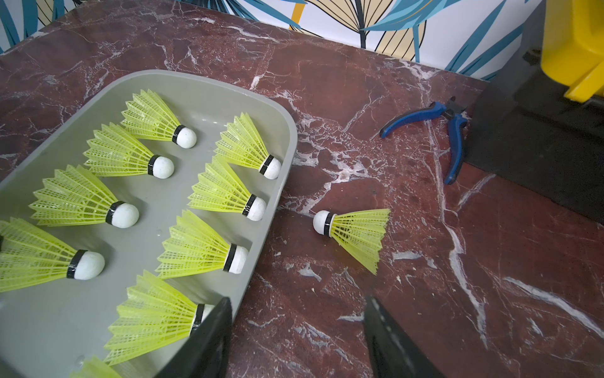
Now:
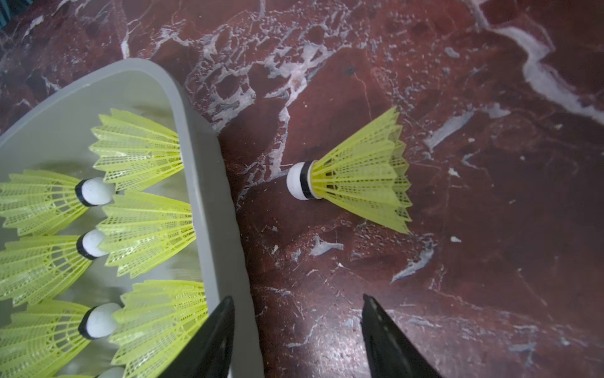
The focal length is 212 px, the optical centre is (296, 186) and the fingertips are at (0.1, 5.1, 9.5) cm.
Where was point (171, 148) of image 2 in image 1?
[261, 155]
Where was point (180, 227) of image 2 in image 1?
[239, 199]
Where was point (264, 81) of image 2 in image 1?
[326, 161]
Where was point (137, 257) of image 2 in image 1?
[207, 196]
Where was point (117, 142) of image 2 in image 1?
[240, 131]
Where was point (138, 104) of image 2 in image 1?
[255, 119]
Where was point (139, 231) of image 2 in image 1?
[221, 183]
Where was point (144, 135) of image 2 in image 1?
[253, 138]
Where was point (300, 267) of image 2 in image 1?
[287, 275]
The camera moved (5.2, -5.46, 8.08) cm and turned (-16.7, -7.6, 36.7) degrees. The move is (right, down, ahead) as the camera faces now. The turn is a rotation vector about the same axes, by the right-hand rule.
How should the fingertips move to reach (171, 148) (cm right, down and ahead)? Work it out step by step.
Same point in image 1: (261, 155)
Lens distortion: small
Without the rotation = (261, 155) rotated by (16.7, 7.6, -36.7) degrees = (254, 114)
Shift in x = 254 − 171 = 83 px
Pixels from centre = 254 − 296 = -42 px
Depth = (focal length × move right − pixels from centre × move ahead) / shift = (212 × 5.2 − (-42) × 8.08) / 83 = (1102.4 − (-339.36)) / 83 = 1441.76 / 83 = 17.4 cm
Right of the camera ≈ -10.3 cm
Down from the camera ≈ -2.9 cm
Offset = (right, down, depth) − fingertips = (-10.3, -2.9, 17.4) − (0.1, 5.1, 9.5) = (-10.4, -8.0, 7.9) cm
Would the fingertips close on that exact spot? no
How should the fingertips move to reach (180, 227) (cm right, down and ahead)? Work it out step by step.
Same point in image 1: (239, 199)
Lens distortion: small
Without the rotation = (239, 199) rotated by (16.7, 7.6, -36.7) degrees = (266, 164)
Shift in x = 266 − 180 = 86 px
Pixels from centre = 266 − 296 = -30 px
Depth = (focal length × move right − pixels from centre × move ahead) / shift = (212 × 5.2 − (-30) × 8.08) / 86 = (1102.4 − (-242.4)) / 86 = 1344.8 / 86 = 15.6 cm
Right of the camera ≈ -8.6 cm
Down from the camera ≈ 2.8 cm
Offset = (right, down, depth) − fingertips = (-8.6, 2.8, 15.6) − (0.1, 5.1, 9.5) = (-8.7, -2.3, 6.1) cm
Would the fingertips close on that exact spot? no
